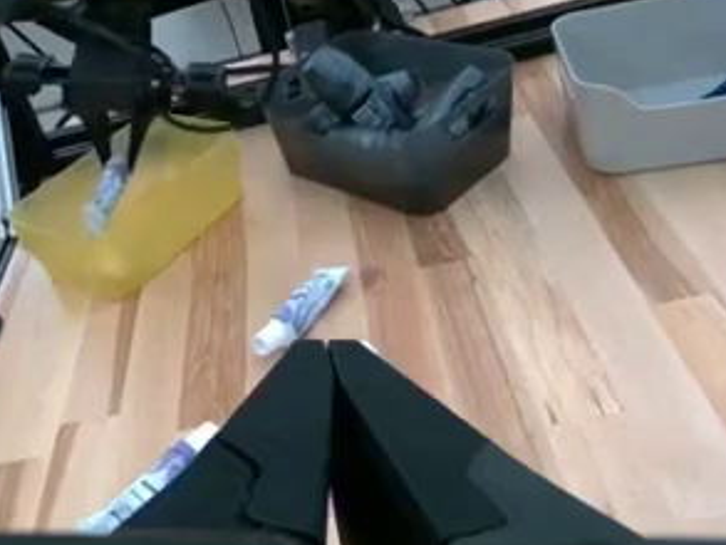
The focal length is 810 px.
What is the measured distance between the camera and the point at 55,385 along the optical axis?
1.891 ft

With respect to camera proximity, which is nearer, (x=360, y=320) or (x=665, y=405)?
(x=665, y=405)

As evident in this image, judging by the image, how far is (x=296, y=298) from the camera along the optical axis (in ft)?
1.899

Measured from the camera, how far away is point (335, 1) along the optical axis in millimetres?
759

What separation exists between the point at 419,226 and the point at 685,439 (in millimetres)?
260

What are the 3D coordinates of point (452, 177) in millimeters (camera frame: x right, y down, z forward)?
(67, -75, 646)

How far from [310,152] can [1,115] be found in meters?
0.338

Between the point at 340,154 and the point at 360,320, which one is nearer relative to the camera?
the point at 360,320

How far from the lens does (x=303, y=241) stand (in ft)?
2.168

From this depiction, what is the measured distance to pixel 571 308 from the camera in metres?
0.546

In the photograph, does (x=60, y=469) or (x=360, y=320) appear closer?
(x=60, y=469)

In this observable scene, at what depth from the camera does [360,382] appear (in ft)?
0.297

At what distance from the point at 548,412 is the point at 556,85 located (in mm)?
398

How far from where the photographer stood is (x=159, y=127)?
74.8 centimetres

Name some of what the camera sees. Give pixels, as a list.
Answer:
- yellow bin (120, 211)

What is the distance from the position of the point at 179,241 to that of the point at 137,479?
0.779 ft

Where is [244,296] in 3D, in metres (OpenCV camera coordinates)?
(-0.093, 0.018, 0.619)

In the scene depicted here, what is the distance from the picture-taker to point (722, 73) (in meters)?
0.729
